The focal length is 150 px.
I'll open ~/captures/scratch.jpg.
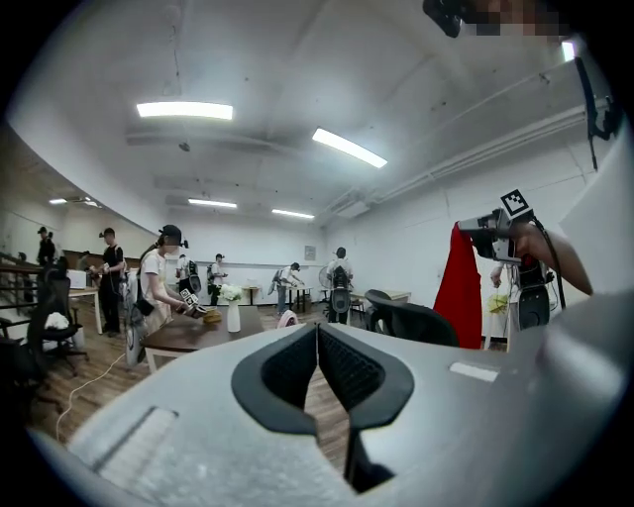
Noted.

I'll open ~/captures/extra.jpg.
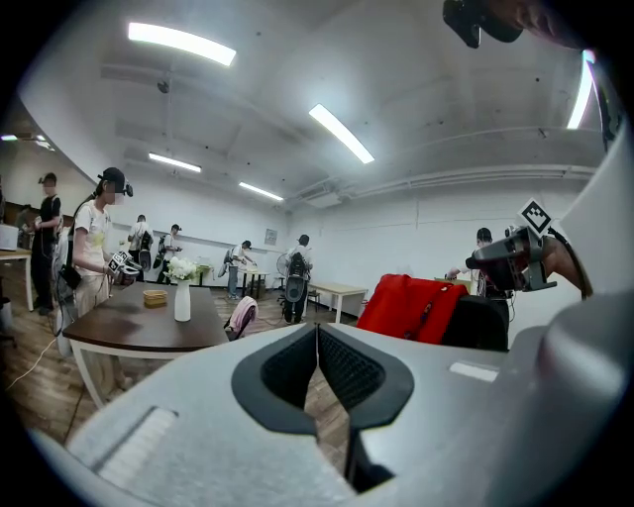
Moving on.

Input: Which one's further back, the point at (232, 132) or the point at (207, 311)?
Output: That's the point at (232, 132).
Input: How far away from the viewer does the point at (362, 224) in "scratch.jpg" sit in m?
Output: Close to 4.40 m.
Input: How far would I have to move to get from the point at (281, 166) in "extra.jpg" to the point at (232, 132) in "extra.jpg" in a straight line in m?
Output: Estimated: 1.45 m.
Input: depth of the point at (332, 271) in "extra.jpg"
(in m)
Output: The point at (332, 271) in "extra.jpg" sits about 4.00 m away.
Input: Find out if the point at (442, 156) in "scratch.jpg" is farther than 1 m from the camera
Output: yep
